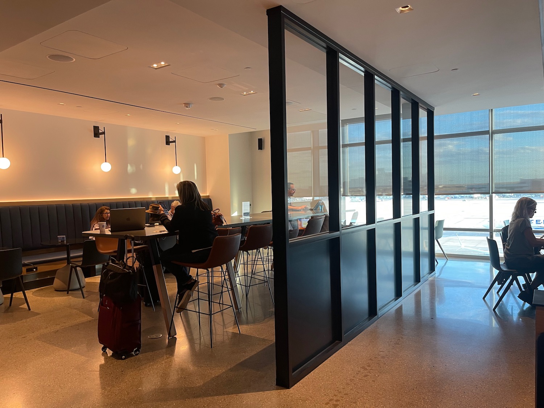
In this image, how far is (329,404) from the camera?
2.52m

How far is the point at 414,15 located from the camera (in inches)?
114

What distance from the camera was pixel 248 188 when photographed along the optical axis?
1050 centimetres

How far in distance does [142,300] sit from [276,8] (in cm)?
394

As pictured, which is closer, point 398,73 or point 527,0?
point 527,0

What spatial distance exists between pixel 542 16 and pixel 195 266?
11.2ft

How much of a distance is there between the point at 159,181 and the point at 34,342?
5.69m

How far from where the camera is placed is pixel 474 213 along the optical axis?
24.8 feet

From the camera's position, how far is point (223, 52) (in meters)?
3.97

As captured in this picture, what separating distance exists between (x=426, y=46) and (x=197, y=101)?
361 cm

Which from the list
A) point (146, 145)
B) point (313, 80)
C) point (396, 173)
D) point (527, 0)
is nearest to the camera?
point (527, 0)

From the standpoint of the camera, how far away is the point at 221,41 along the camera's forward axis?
3.69 meters

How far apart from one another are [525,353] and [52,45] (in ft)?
16.5

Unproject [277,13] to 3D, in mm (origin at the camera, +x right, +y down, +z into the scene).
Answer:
(36, -1309, 2695)

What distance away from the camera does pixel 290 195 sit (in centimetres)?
293

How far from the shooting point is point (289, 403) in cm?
254

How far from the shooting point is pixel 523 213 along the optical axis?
4473 mm

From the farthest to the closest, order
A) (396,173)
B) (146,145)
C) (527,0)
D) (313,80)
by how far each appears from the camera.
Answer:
(146,145) > (396,173) > (313,80) > (527,0)

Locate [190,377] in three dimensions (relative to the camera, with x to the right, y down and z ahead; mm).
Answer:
(-602, 1287, 2904)

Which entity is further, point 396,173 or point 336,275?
point 396,173

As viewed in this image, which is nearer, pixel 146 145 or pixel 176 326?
pixel 176 326

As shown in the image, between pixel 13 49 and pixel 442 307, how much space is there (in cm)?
529

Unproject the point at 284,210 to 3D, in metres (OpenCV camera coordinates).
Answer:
(0.09, 0.05, 2.78)
